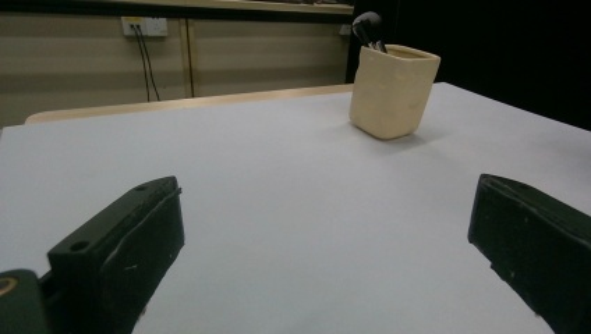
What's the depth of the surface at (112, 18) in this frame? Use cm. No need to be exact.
About 118 centimeters.

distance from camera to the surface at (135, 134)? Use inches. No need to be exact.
14 inches from the camera.

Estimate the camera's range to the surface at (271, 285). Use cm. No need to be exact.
Depth: 20 centimeters.

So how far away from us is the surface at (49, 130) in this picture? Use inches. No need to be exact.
Approximately 14 inches.

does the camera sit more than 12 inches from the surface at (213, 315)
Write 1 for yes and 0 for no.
0

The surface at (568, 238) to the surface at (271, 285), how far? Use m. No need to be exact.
It's about 0.17 meters.

